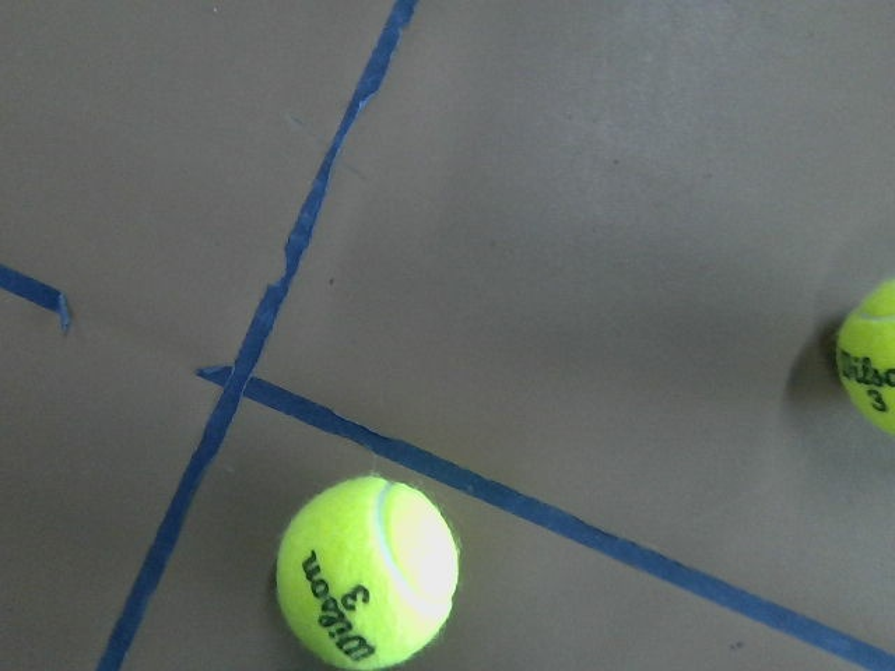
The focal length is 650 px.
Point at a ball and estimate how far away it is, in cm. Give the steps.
Pixel: (368, 552)
Edges: (300, 640), (434, 506)
Span in pixels = sqrt((434 - 300)^2 + (640 - 506)^2) = 190 px
Real span ≈ 6.6 cm
Distance = focal length * real span / span in pixels = 650 * 6.6 / 190 = 22.6 cm
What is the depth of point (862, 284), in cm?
28.3
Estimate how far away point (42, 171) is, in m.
0.301
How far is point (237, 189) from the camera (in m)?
0.297
